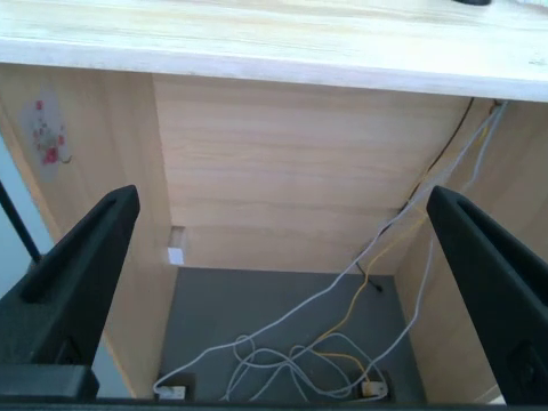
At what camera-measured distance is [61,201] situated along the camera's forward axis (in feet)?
1.41

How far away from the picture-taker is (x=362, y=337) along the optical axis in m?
1.18

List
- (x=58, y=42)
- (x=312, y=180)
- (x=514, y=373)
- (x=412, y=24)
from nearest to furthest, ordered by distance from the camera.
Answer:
(x=514, y=373)
(x=58, y=42)
(x=412, y=24)
(x=312, y=180)

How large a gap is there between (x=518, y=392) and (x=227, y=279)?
1203mm

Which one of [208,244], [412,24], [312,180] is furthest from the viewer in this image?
[208,244]

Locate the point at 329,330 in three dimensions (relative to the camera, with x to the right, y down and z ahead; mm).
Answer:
(171, 385, 1179)

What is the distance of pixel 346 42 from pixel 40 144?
31.0cm

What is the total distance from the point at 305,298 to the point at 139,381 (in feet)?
1.89

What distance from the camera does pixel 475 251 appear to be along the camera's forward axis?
0.11 meters

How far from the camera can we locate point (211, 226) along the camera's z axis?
44.84 inches

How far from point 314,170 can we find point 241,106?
0.857ft

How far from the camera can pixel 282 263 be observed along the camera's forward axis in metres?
1.28

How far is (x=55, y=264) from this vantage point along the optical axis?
9.0cm

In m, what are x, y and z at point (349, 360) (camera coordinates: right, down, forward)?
(0.223, 0.455, 1.127)

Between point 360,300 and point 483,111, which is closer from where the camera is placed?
point 483,111

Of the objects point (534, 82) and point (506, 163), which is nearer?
point (534, 82)

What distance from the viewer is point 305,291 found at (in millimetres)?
1258

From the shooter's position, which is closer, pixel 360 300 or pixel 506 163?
pixel 506 163

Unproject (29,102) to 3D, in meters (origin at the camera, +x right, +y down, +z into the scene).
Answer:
(-0.235, -0.099, 0.361)

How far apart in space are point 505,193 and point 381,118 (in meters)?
0.31

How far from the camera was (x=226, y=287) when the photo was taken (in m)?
1.24

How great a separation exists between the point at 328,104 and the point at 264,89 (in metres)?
0.15

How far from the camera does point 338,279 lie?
1291 millimetres
